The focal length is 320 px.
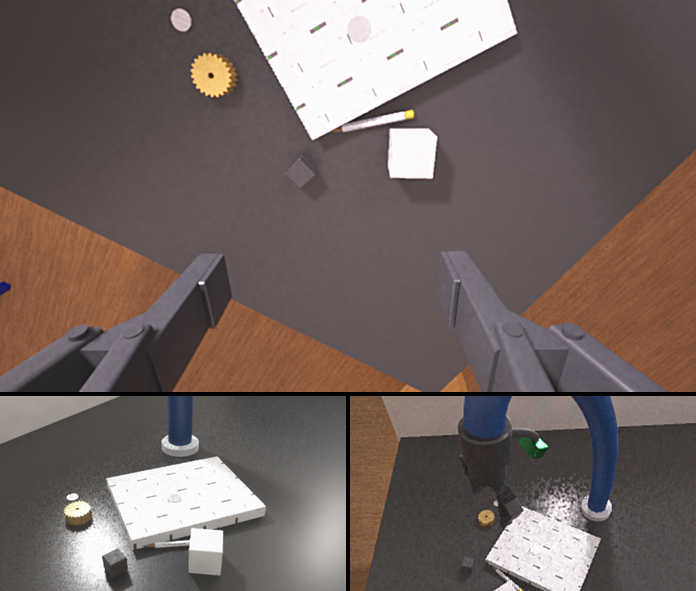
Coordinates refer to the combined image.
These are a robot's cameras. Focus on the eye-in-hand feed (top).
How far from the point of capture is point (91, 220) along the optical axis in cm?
47.8

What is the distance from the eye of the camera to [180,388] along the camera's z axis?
198.5 cm

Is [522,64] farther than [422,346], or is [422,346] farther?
[422,346]

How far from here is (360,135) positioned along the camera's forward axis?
1.343ft

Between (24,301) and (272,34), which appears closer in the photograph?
(272,34)

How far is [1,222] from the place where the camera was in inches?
63.04

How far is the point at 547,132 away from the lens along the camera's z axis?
0.395 meters

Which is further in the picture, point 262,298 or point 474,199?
point 262,298

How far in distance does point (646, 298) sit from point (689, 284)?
0.185m

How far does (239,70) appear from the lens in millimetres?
388

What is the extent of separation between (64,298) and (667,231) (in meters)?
3.023

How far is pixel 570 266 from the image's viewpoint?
0.463m

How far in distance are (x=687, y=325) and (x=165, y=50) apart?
2.419 m

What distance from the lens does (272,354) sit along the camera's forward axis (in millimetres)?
1837

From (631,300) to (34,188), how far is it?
7.253 ft

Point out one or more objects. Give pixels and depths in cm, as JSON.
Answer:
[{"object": "coin", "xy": [359, 28], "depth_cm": 34.2}, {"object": "gear", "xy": [213, 74], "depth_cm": 38.7}, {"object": "block", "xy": [411, 152], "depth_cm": 36.5}, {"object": "pencil", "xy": [374, 121], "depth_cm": 39.3}, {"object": "box", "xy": [373, 64], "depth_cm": 35.6}, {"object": "cube", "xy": [301, 171], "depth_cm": 40.2}]

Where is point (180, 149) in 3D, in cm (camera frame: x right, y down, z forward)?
(-22.3, -6.2, 42.9)

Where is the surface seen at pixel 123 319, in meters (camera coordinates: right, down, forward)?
(-1.260, 0.692, 1.799)
